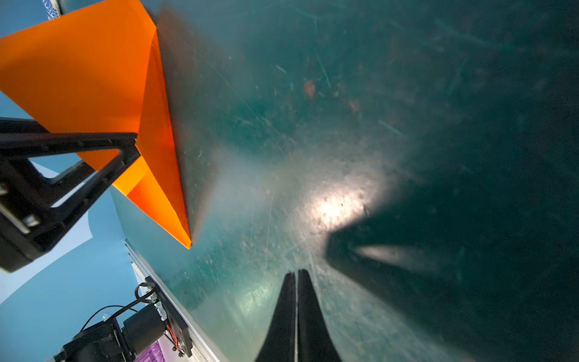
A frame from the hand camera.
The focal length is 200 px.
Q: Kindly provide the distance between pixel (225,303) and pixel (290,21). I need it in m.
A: approximately 0.232 m
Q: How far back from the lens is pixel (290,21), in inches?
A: approximately 3.2 in
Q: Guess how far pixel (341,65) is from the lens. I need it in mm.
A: approximately 72 mm
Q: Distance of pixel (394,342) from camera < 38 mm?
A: no
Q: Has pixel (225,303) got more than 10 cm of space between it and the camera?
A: yes
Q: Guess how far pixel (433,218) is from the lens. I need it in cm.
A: approximately 6.6 cm
